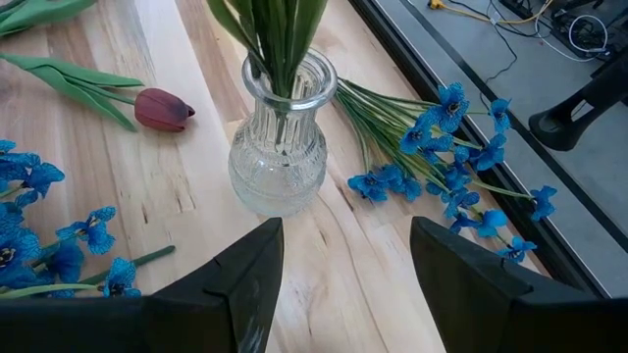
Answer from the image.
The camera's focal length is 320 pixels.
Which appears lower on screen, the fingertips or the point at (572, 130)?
The fingertips are lower in the frame.
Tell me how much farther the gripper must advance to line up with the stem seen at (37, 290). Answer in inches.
Estimated 2.0 inches.
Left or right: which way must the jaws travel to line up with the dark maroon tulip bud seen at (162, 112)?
My answer: left.
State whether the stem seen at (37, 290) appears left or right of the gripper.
Pretty sure it's left.
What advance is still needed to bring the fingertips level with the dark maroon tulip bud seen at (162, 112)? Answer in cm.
18.2 centimeters ahead.
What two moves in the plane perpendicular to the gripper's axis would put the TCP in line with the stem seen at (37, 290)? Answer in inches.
It's 6.8 inches to the left and 2.7 inches down.
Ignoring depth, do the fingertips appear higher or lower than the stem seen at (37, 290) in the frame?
The fingertips are higher in the frame.
